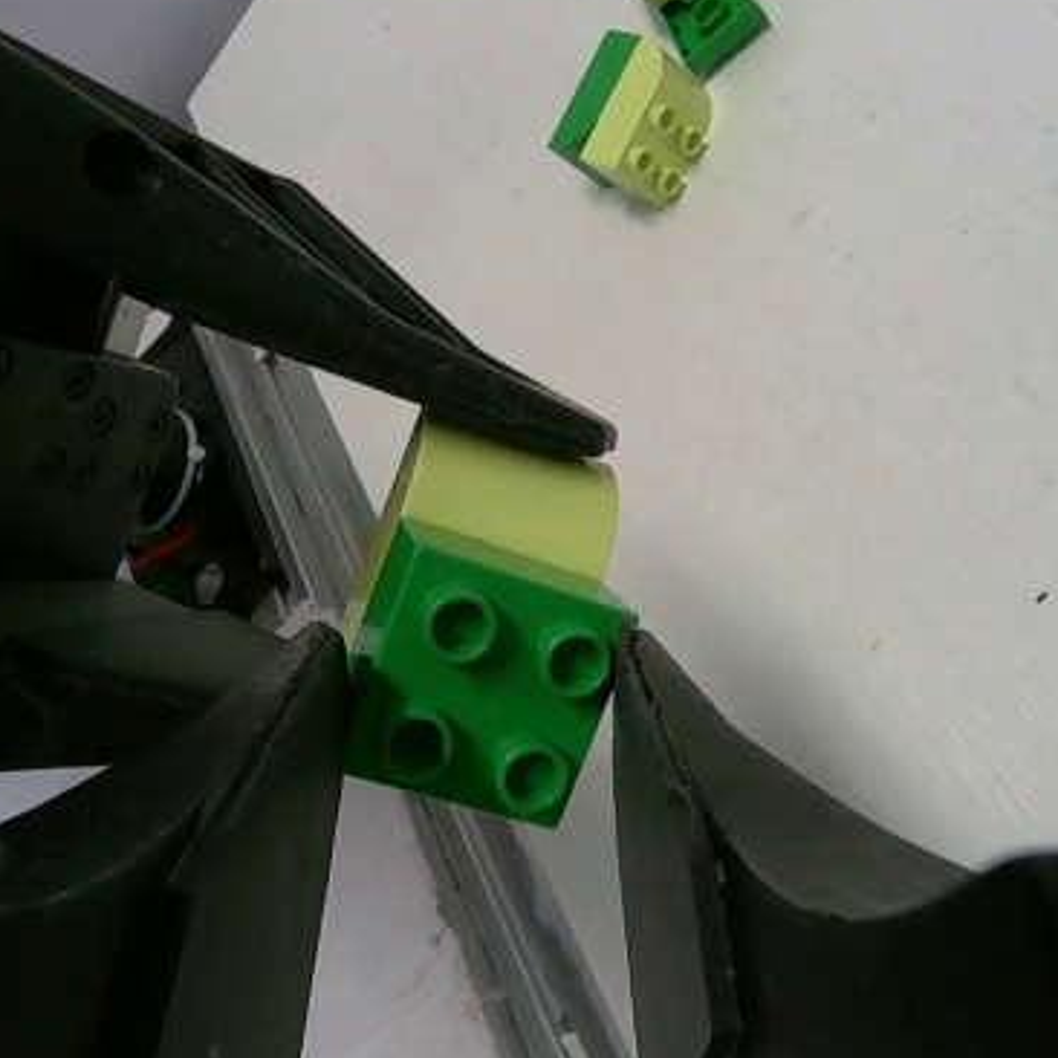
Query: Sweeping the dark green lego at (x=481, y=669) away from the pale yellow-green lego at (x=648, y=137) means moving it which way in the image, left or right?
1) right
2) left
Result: 2
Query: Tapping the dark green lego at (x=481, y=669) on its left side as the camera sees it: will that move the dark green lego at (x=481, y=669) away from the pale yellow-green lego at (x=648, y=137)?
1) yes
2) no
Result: 2
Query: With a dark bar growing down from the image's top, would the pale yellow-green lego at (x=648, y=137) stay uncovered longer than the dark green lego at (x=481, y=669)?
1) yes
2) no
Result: 2
